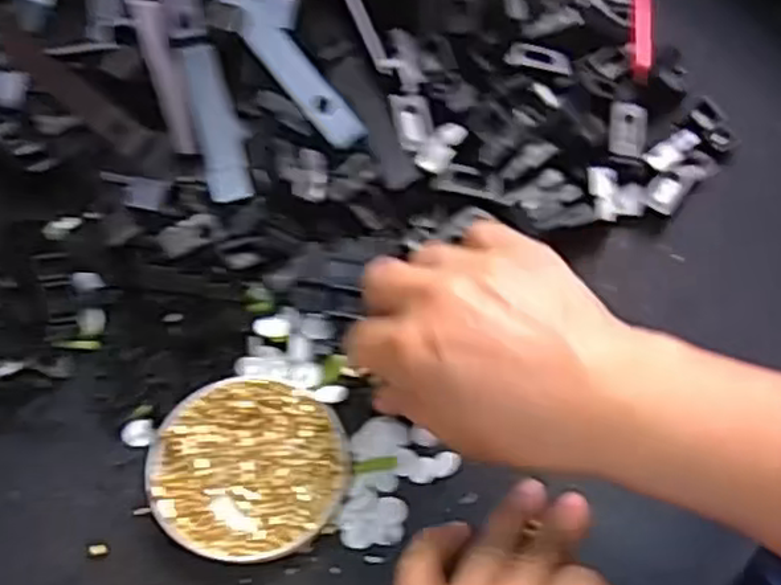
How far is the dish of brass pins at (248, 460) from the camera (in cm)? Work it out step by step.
Edge pixels: (145, 470), (351, 470)
Real size ≈ 8.5 cm
Size in pixels = 351 − 145 = 206 px
Focal length ≈ 840 px
Distance from the camera = focal length × real size ÷ size in pixels = 840 × 8.5 ÷ 206 = 34.7 cm
